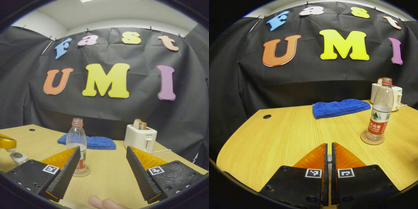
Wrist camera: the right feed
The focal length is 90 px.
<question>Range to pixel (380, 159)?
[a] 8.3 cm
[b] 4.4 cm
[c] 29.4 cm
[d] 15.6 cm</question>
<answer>[d]</answer>
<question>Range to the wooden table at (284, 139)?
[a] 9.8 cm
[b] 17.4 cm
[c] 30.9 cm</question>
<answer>[c]</answer>
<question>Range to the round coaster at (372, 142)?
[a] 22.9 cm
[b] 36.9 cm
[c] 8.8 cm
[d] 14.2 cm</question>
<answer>[a]</answer>
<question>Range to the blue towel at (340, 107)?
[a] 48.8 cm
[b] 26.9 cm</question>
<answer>[a]</answer>
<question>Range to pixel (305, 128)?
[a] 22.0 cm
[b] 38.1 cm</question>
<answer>[b]</answer>
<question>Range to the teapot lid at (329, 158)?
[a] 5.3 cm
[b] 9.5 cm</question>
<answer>[b]</answer>
